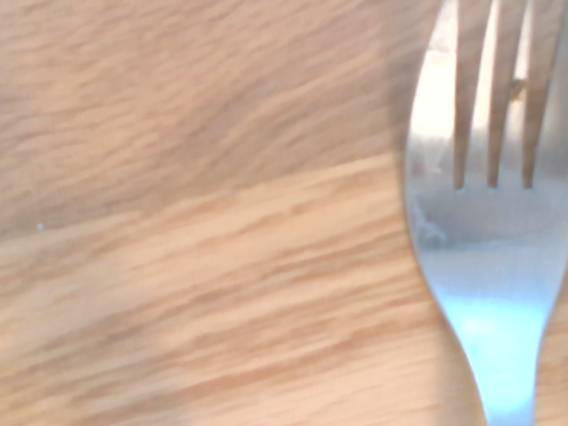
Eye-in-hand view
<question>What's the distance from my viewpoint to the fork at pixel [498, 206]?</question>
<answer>0.153m</answer>
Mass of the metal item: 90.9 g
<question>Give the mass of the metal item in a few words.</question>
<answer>90.9 g</answer>
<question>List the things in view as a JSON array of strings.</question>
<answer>["fork", "wooden surface"]</answer>
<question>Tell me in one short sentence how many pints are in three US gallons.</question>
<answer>Three US gallons equal 24 US pints.</answer>
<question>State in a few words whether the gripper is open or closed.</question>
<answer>Can't tell, gripper not visible.</answer>
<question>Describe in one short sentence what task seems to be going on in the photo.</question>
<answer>No clear task is visible; a fork is just lying on a wooden surface.</answer>
